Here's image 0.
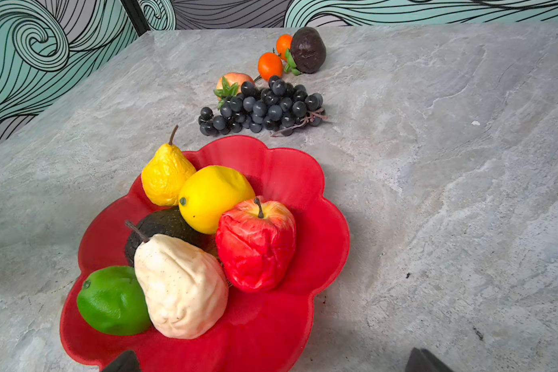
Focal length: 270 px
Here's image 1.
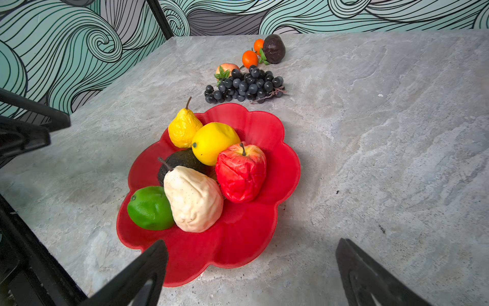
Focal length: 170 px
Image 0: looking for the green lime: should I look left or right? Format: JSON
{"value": "left"}

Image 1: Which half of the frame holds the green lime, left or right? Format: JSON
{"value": "left"}

